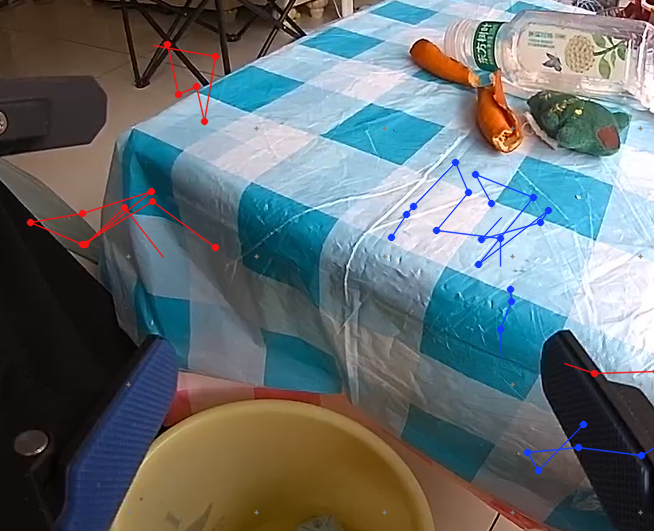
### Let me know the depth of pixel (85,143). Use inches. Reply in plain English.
The camera depth at pixel (85,143) is 4.5 inches.

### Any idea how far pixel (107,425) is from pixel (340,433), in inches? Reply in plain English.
The actual distance between pixel (107,425) and pixel (340,433) is close to 10.6 inches.

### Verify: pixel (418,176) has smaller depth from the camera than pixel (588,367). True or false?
false

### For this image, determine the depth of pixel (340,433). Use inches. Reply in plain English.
From the viewpoint of this photo, pixel (340,433) is 12.9 inches away.

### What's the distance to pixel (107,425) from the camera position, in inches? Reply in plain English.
From the viewpoint of this photo, pixel (107,425) is 3.1 inches away.

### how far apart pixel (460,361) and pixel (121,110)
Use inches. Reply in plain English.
The estimated distance from pixel (121,110) to pixel (460,361) is 50.8 inches.

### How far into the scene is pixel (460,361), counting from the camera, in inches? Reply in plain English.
From the lens, pixel (460,361) is about 8.1 inches away.

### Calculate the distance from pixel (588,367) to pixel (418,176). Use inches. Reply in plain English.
Pixel (588,367) and pixel (418,176) sit about 6.6 inches from each other.

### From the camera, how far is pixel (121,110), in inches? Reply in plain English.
The z-distance from the camera to pixel (121,110) is 48.4 inches.

